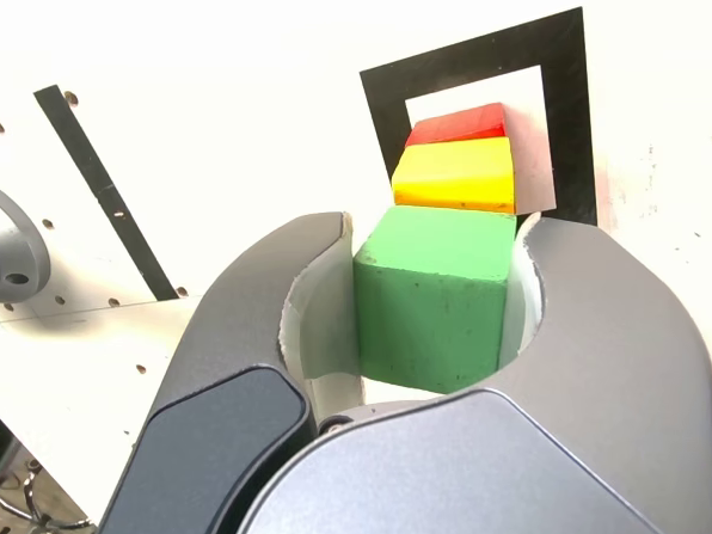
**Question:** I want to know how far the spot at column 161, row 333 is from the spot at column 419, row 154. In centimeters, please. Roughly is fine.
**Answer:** Around 26 centimeters, point to point.

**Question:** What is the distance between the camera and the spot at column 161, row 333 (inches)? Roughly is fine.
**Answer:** Roughly 14 inches from the viewpoint.

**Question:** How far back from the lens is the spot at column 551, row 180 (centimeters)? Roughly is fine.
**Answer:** It's about 23 centimeters away.

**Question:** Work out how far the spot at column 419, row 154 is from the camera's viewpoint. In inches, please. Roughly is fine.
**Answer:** Close to 7 inches.

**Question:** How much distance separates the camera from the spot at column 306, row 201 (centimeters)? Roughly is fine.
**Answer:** 26 centimeters.

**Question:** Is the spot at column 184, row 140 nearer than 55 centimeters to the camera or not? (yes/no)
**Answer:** Yes

